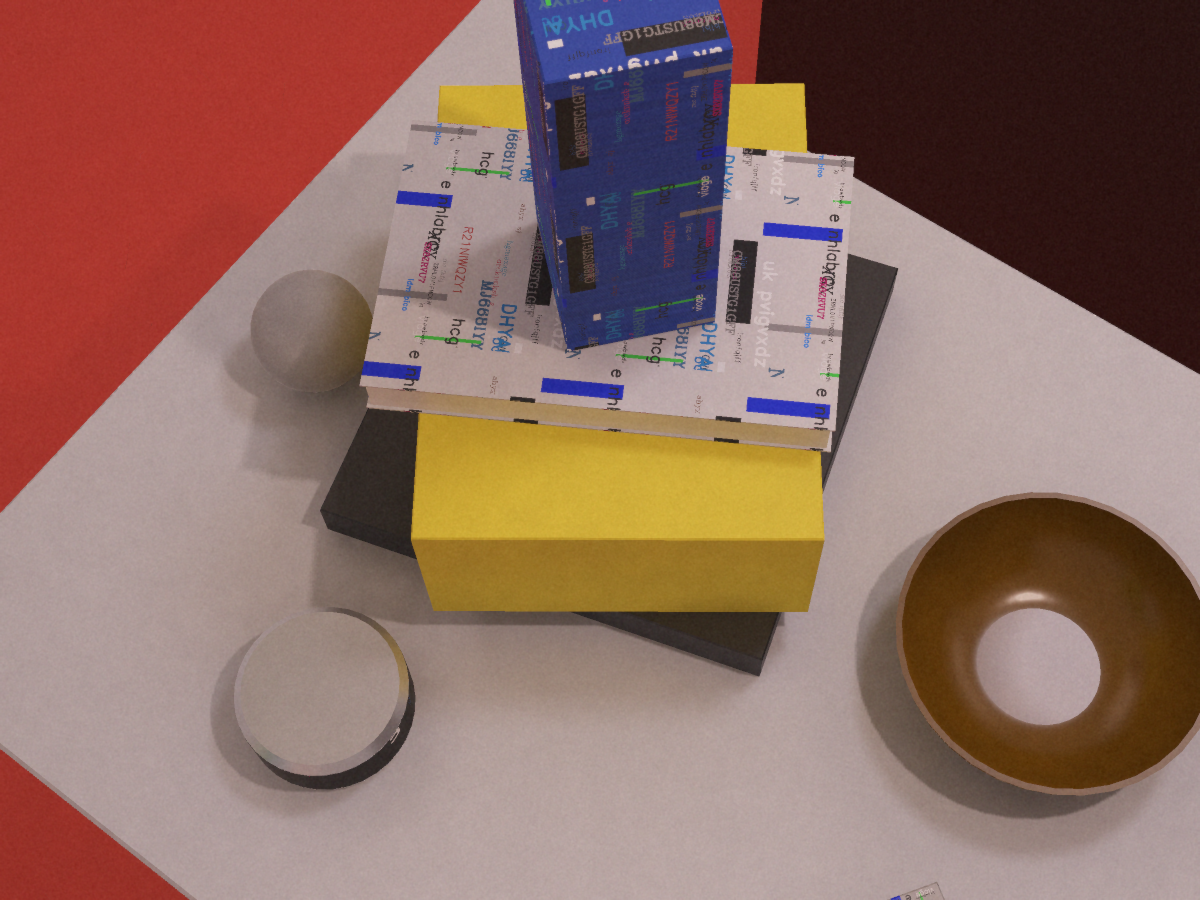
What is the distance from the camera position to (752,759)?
0.868 m

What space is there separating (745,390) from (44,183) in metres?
1.409

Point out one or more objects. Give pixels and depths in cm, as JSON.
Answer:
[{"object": "ball", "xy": [311, 330], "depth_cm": 90.7}, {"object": "box", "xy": [627, 159], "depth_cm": 67.7}]

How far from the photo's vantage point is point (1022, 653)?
2.897 feet

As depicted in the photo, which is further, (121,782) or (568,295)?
(121,782)

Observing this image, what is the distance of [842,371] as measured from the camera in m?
0.928

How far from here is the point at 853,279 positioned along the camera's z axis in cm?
95.2

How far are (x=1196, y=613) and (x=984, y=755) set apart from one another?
124 mm

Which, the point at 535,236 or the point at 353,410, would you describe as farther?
the point at 353,410

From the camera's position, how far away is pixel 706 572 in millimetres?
824

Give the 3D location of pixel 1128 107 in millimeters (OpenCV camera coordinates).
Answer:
(401, -260, 1342)

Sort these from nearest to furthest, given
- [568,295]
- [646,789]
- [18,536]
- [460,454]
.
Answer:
[568,295], [460,454], [646,789], [18,536]

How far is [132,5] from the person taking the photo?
6.874ft

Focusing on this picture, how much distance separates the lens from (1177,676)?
33.68 inches

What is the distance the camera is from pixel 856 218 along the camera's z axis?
3.278 ft

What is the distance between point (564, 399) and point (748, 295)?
3.91 inches

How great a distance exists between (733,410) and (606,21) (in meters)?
0.214

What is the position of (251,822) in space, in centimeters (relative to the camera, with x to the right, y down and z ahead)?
(-17.0, 18.1, 86.1)
